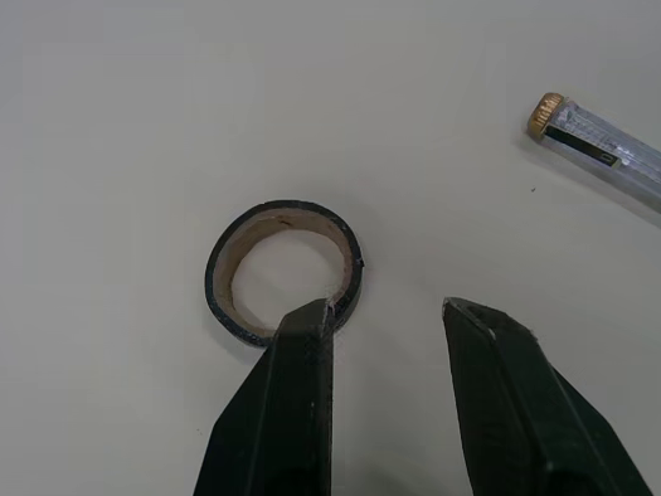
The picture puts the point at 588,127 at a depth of 141 mm.
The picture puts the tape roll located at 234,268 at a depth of 147 mm.
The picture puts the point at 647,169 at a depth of 138 mm.
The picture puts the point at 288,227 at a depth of 150 mm.
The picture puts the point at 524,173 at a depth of 152 mm.
